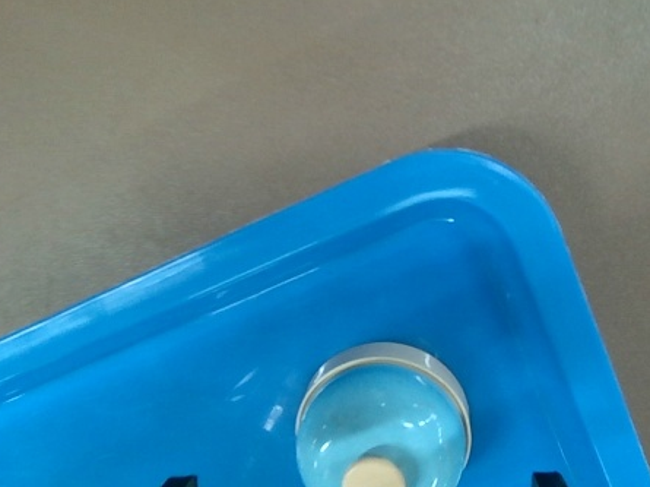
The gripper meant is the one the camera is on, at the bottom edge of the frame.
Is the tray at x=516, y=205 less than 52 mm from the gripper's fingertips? No.
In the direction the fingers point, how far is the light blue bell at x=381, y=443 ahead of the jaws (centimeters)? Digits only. 1.5
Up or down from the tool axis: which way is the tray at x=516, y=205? up
